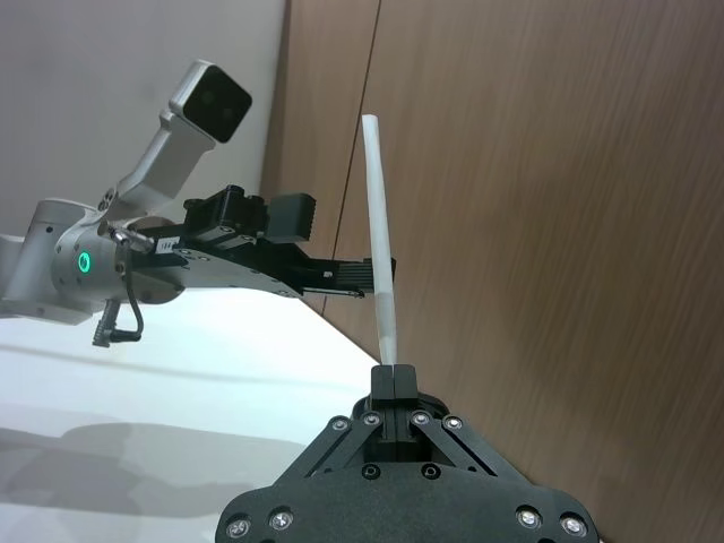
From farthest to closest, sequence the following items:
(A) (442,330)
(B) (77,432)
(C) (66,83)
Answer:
(C) (66,83)
(A) (442,330)
(B) (77,432)

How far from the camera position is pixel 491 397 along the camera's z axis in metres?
0.52

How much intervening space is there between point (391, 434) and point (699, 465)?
0.36 metres

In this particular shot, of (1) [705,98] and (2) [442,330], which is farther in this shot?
(2) [442,330]

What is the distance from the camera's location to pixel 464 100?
553 millimetres

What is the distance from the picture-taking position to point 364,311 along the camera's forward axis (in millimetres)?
727

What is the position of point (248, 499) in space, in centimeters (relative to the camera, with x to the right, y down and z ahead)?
(-2.5, 4.9, 9.5)

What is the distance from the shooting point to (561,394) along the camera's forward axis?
1.486 feet

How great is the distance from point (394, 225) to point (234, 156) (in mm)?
515

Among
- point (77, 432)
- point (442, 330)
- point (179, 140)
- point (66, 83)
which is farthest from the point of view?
point (66, 83)

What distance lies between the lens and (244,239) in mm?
184

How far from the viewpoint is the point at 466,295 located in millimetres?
554

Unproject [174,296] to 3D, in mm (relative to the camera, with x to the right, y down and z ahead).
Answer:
(-121, 16, 284)

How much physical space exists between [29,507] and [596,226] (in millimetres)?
550

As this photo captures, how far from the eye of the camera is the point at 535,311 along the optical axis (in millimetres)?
477

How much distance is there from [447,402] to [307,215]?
466 millimetres

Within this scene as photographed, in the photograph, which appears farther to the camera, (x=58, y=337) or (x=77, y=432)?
(x=58, y=337)

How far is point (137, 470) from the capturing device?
0.41 m

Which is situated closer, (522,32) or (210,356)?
(522,32)

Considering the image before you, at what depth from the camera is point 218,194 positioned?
0.605 feet

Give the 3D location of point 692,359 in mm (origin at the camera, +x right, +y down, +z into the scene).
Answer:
(269, 71, 360)

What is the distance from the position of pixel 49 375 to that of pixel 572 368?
1.930 feet

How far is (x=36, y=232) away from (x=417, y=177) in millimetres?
447
